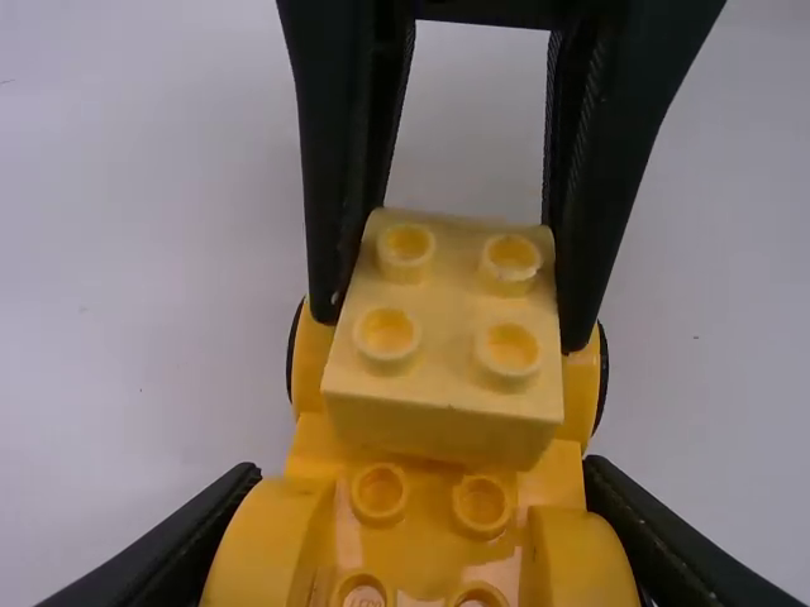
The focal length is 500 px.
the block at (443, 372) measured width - 3 centimeters.
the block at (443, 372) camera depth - 7 centimeters.
